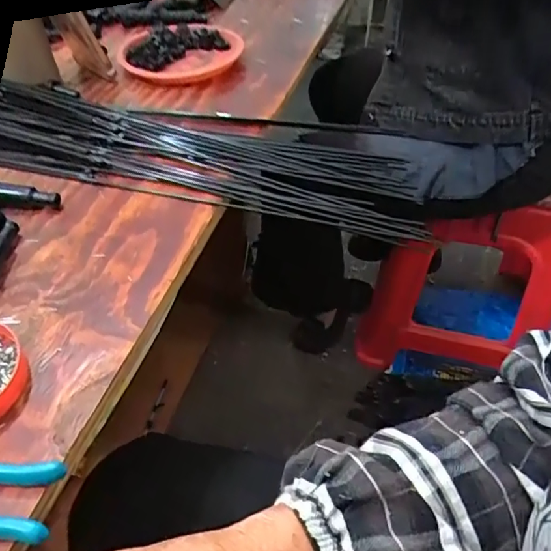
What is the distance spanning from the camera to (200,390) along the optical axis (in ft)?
3.956

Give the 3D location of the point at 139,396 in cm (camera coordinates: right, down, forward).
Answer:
(-32.5, 29.1, 123.5)

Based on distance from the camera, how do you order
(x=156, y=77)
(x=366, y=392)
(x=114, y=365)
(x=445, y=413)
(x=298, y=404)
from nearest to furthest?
(x=445, y=413), (x=114, y=365), (x=156, y=77), (x=366, y=392), (x=298, y=404)

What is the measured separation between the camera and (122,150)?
1.681ft

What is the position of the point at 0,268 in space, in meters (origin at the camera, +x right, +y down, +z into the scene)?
(-0.211, -0.005, 0.395)

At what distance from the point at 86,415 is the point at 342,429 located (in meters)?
0.908

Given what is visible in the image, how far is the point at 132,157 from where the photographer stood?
0.508 metres

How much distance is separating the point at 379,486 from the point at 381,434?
2.36 inches

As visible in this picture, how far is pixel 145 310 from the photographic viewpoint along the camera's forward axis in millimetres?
372

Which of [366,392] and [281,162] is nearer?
[281,162]

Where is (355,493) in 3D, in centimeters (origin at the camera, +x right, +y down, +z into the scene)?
(3.8, 10.3, 24.3)

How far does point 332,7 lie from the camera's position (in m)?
1.094

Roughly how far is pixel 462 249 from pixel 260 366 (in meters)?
0.644

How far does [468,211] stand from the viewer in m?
0.813

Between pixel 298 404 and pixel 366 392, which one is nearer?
pixel 366 392

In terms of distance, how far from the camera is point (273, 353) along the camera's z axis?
1.300 metres

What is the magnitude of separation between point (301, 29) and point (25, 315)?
664 mm

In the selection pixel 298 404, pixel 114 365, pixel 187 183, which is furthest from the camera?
pixel 298 404

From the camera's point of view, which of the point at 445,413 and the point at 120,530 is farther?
the point at 120,530

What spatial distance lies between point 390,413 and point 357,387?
0.174 metres

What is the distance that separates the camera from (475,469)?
0.267m

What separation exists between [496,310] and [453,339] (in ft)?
0.777

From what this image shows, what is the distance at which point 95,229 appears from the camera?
0.441 meters
